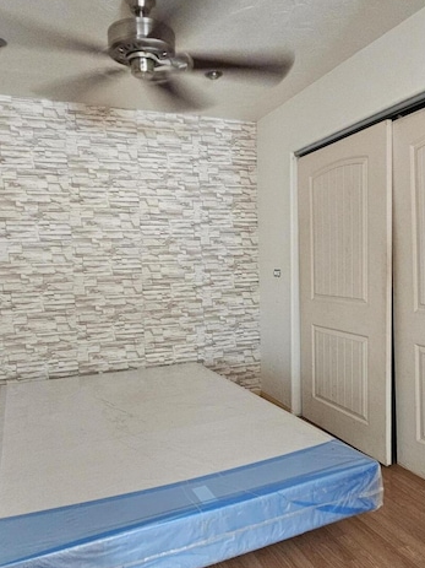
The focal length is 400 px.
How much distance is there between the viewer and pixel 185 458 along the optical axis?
1.74 metres

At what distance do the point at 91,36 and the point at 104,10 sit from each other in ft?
0.86

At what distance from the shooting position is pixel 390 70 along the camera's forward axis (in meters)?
2.32

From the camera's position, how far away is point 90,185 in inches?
125

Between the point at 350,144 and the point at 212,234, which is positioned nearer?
the point at 350,144

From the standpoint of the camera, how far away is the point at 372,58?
2426 mm

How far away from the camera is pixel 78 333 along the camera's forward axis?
10.4 feet

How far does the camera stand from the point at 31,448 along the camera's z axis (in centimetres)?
185

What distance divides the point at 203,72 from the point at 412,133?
4.18ft

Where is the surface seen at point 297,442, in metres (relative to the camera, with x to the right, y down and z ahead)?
(0.40, 0.76, 1.86)

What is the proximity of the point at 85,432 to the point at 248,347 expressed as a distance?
2009mm

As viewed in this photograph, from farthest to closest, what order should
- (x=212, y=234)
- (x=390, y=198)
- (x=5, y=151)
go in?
(x=212, y=234), (x=5, y=151), (x=390, y=198)

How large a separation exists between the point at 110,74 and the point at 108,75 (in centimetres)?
7

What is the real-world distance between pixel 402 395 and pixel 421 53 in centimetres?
186

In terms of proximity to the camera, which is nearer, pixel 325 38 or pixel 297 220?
pixel 325 38

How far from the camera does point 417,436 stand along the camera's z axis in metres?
2.33

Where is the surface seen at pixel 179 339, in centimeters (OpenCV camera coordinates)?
(-31, 51, 350)

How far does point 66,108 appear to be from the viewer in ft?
10.1

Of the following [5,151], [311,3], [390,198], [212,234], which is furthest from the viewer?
[212,234]

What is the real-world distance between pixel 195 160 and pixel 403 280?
78.3 inches

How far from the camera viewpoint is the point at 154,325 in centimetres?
340

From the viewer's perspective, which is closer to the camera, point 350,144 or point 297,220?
point 350,144

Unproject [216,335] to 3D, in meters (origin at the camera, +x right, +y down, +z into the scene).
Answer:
(0.02, 0.49, 3.64)
